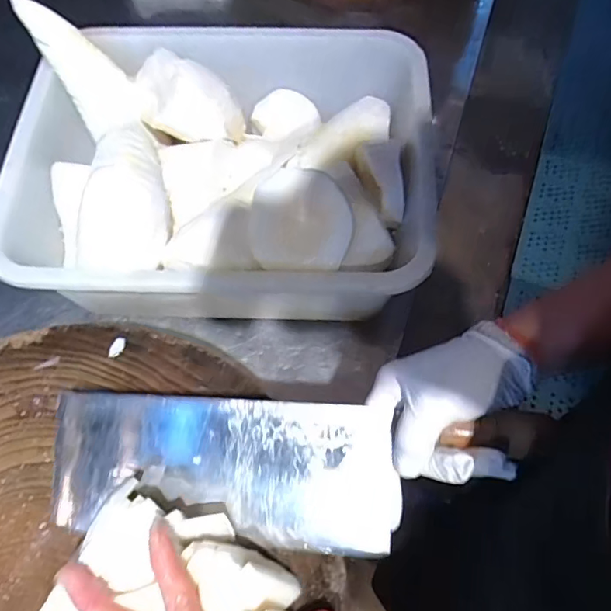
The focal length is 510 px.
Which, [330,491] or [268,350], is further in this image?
[268,350]

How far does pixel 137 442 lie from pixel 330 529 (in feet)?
0.489

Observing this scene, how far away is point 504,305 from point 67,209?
1.100 m

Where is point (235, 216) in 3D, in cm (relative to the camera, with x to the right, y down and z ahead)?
(-6.0, -7.4, 44.8)

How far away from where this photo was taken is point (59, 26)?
1.645 ft

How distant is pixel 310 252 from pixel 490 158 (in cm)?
117.8

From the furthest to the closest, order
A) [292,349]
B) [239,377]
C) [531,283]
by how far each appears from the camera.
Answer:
1. [531,283]
2. [292,349]
3. [239,377]

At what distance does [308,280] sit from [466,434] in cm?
17.5

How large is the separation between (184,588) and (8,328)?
38.4 centimetres

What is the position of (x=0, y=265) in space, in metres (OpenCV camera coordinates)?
(-0.255, -0.032, 0.431)

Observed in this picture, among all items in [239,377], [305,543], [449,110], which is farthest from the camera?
[449,110]

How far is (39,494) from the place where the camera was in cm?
36.1

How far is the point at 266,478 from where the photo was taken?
13.55 inches

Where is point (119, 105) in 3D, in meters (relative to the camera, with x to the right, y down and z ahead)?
(-0.193, -0.205, 0.553)

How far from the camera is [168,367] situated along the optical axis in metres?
0.405

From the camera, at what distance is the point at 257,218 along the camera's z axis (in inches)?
16.77

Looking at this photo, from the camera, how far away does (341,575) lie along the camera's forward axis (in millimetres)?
327

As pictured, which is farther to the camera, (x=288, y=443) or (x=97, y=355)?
(x=97, y=355)

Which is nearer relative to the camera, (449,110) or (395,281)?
(395,281)

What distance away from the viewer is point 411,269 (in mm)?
416

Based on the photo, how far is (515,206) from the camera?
4.718ft

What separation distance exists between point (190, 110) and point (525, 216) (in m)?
1.159

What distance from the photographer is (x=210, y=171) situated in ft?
1.776
